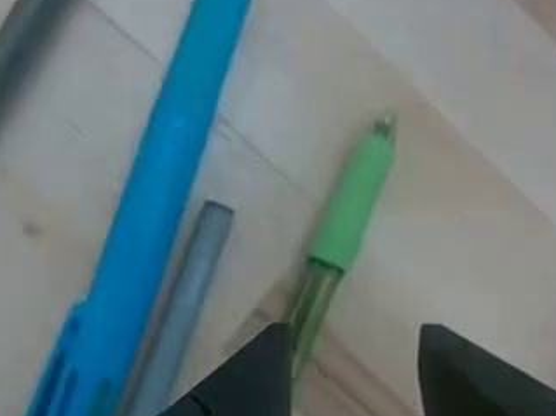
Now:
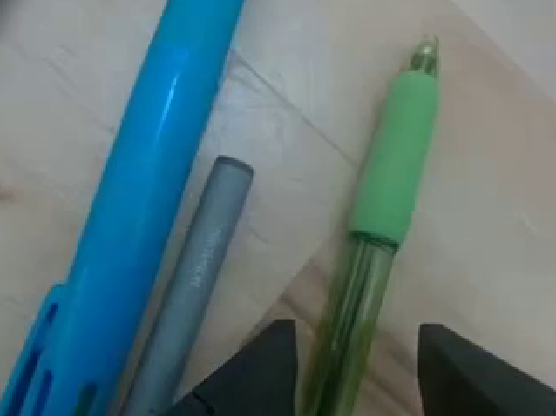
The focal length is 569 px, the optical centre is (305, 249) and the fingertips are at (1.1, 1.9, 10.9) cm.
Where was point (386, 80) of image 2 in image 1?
[341, 137]
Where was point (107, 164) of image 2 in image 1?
[119, 205]
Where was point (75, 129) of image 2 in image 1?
[91, 177]
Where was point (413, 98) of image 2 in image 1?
[372, 155]
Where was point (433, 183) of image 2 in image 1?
[379, 219]
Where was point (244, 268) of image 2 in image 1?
[224, 289]
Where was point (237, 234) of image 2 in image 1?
[221, 261]
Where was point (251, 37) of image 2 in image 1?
[232, 101]
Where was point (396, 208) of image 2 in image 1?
[348, 240]
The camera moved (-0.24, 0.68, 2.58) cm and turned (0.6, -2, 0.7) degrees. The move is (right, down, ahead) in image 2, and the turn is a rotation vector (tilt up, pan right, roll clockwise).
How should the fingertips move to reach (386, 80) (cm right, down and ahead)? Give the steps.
Match in image 1: (341, 137)
Lens distortion: small
With the camera's turn undone = (341, 137) rotated by (-0.6, 2, -0.7) degrees = (360, 142)
Shift in y = 142 - 80 = 62 px
Pixels from centre = 142 - 249 = -107 px
Depth = (focal length * move down - pixels from centre * move ahead) / shift = (569 * 0.68 - (-107) * 2.58) / 62 = (386.92 - (-276.06)) / 62 = 662.98 / 62 = 10.7 cm
Right of the camera = (x - centre x) * depth / focal length = (386 - 305) * 10.7 / 569 = 1.5 cm
Down from the camera = (y - centre y) * depth / focal length = (80 - 249) * 10.7 / 569 = -3.2 cm
From the fingertips = (right, down, depth) - fingertips = (1.5, -3.2, 10.7) - (1.1, 1.9, 10.9) = (0.4, -5.1, -0.2) cm
Between the fingers? no
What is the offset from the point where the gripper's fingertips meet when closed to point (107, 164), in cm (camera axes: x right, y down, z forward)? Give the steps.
Match in image 1: (119, 205)
Lens distortion: small
With the camera's turn undone = (119, 205) rotated by (-0.6, 2, -0.7) degrees = (140, 214)
Shift in y = 214 - 164 = 50 px
Pixels from centre = 214 - 249 = -35 px
Depth = (focal length * move down - pixels from centre * move ahead) / shift = (569 * 0.68 - (-35) * 2.58) / 50 = (386.92 - (-90.3)) / 50 = 477.22 / 50 = 9.5 cm
Right of the camera = (x - centre x) * depth / focal length = (107 - 305) * 9.5 / 569 = -3.3 cm
Down from the camera = (y - centre y) * depth / focal length = (164 - 249) * 9.5 / 569 = -1.4 cm
From the fingertips = (right, down, depth) - fingertips = (-3.3, -1.4, 9.5) - (1.1, 1.9, 10.9) = (-4.4, -3.3, -1.4) cm
Between the fingers? no
